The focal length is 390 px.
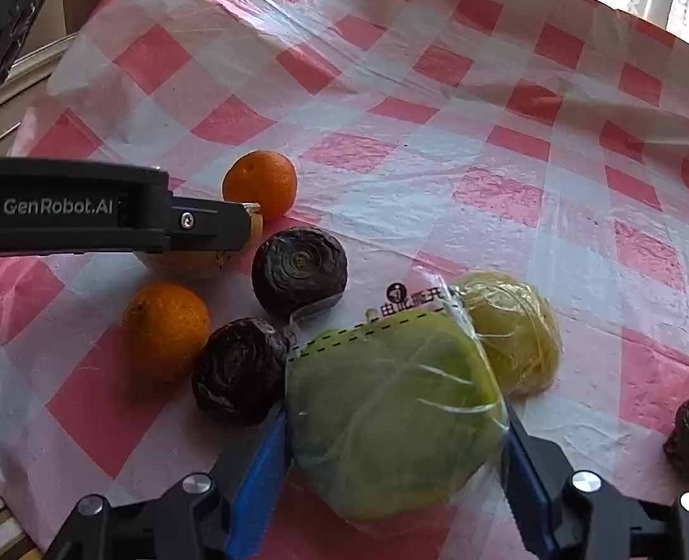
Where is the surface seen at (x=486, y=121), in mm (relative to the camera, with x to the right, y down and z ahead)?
(135, -159, 342)

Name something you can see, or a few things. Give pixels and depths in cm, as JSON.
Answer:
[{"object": "checked tablecloth", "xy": [521, 161], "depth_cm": 28.1}, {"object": "bagged green fruit", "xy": [394, 419], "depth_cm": 9.5}, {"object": "wrapped round fruit", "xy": [511, 331], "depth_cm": 12.7}]

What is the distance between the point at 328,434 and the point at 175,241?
79 mm

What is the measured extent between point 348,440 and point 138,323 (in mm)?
89

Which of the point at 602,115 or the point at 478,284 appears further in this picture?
the point at 602,115

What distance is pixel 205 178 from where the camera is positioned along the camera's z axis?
25.5cm

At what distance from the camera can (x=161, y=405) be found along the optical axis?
0.137 m

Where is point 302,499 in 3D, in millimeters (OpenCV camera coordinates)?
(-16, 71, 113)

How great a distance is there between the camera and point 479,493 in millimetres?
111

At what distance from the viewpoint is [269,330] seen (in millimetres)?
128

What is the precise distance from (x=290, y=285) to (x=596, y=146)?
36.5 centimetres

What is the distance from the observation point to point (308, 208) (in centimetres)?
22.5

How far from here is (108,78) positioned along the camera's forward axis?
26.5 cm

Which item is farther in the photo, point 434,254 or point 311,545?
point 434,254

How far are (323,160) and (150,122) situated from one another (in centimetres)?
16.5

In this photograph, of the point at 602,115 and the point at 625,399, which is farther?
the point at 602,115

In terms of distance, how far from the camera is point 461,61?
38.9 cm

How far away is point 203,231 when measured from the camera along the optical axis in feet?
0.420
